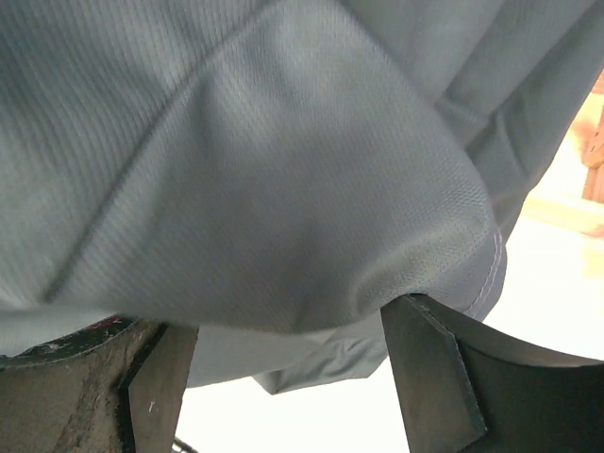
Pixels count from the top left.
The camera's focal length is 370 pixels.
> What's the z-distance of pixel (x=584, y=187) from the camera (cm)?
46.5 centimeters.
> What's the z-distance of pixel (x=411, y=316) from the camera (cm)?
10.8 centimeters.
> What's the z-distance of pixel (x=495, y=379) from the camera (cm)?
6.4 centimeters.
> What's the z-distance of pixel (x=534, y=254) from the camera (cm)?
44.8 centimeters.
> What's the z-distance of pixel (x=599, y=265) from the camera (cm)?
43.0 centimeters.
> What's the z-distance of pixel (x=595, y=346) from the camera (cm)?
39.9 centimeters.
